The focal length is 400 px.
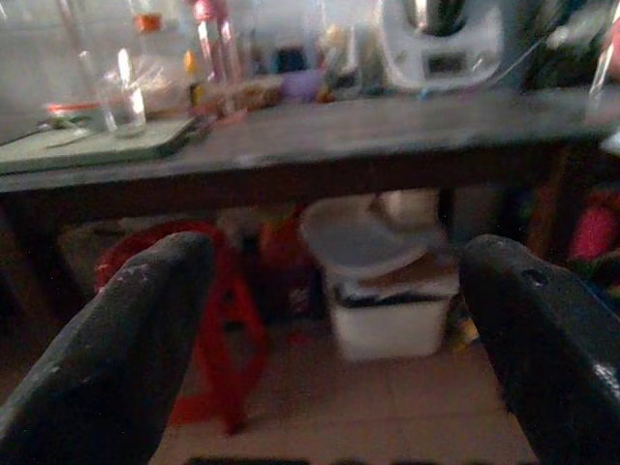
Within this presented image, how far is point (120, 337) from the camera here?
0.061m

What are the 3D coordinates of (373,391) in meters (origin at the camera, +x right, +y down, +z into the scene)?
(0.152, 0.410, 1.009)

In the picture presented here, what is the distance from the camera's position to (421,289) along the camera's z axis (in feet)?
3.193

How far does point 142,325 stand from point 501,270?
70 millimetres

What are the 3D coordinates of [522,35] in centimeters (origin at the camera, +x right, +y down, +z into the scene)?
(50.4, -47.6, 94.8)

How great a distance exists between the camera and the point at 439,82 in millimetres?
904

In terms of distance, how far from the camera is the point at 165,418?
7.3cm

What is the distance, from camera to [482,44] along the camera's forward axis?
88.9 centimetres

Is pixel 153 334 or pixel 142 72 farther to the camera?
pixel 142 72

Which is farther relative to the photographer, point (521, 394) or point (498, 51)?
point (498, 51)

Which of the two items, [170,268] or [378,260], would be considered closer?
[170,268]

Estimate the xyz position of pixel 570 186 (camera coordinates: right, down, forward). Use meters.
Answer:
(0.400, -0.071, 0.613)

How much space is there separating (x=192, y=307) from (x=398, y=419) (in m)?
0.974

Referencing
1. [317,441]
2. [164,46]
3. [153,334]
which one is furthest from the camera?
[317,441]

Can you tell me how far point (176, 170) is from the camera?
22.92 inches

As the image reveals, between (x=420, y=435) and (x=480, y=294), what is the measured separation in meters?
0.941

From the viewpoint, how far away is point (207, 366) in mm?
837

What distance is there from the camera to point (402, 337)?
1.026 meters

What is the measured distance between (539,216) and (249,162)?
1.611 ft

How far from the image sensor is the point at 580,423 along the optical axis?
0.197 feet

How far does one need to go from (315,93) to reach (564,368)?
1.020 m

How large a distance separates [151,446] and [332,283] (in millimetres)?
936

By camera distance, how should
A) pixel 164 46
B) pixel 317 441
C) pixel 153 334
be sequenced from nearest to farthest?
1. pixel 153 334
2. pixel 164 46
3. pixel 317 441
